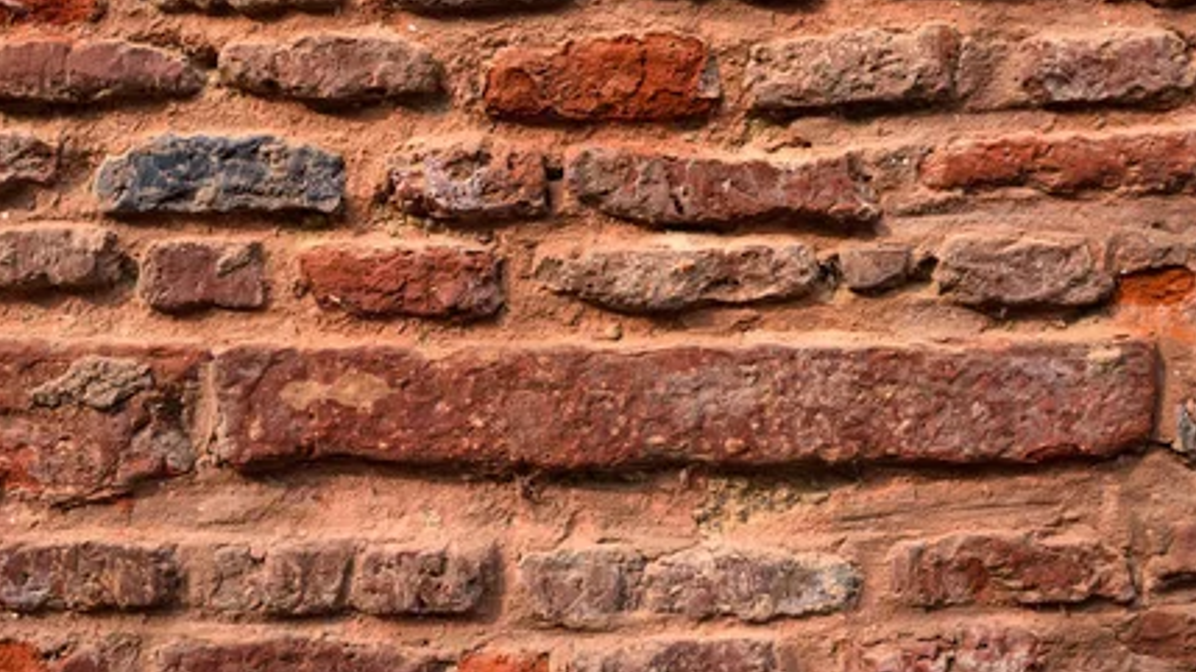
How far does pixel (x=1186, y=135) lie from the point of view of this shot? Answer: 107.6 cm
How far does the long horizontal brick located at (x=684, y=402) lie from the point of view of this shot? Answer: 106.4 cm
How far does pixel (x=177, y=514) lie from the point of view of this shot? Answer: 107.9 cm
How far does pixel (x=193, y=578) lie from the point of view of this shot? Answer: 107.1 cm
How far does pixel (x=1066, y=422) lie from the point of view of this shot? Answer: 106.4 cm
